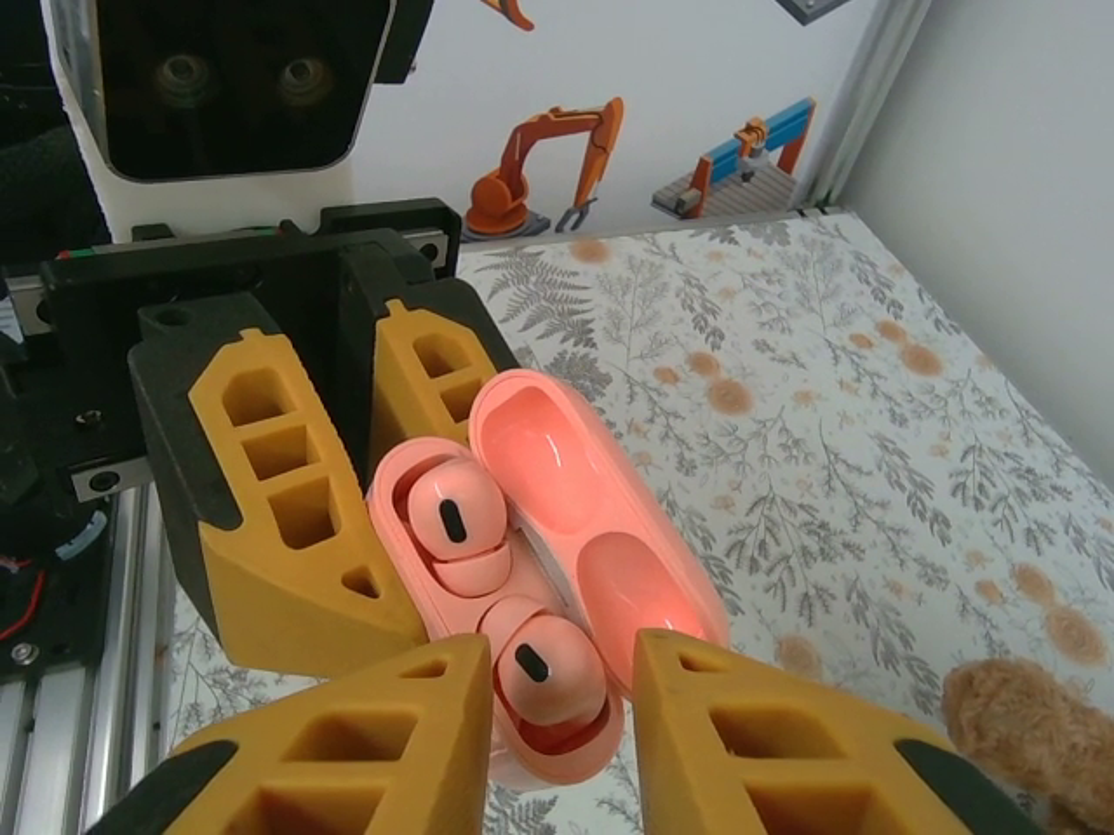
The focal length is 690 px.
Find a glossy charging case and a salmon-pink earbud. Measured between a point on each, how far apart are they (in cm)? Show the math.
Glossy charging case: pixel (601, 561), depth: about 10.9 cm
Salmon-pink earbud: pixel (550, 668), depth: about 10.0 cm
Difference in the image plane: about 1.6 cm
Depth difference = 10.9 - 10.0 = 0.9 cm
Straight-line distance = sqrt(difference in the image plane^2 + depth difference^2) = sqrt(1.6^2 + 0.9^2) = 1.8 cm
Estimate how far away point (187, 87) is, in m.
0.101
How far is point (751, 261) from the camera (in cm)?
70.8
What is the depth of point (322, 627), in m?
0.108
